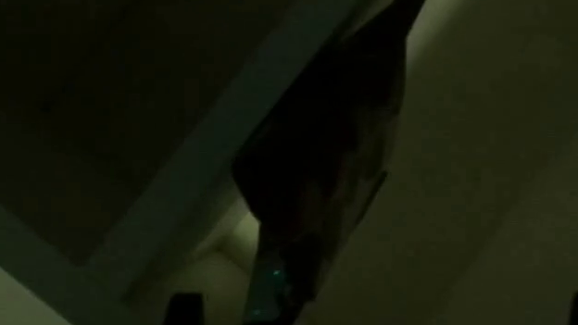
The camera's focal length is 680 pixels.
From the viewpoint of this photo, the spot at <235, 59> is 57.3 cm away.
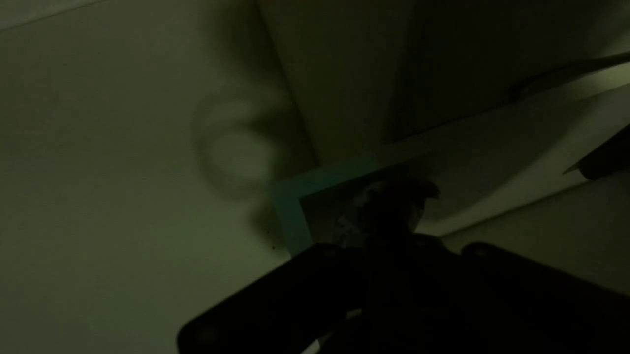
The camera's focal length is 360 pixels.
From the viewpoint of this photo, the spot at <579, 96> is 21.3 cm away.
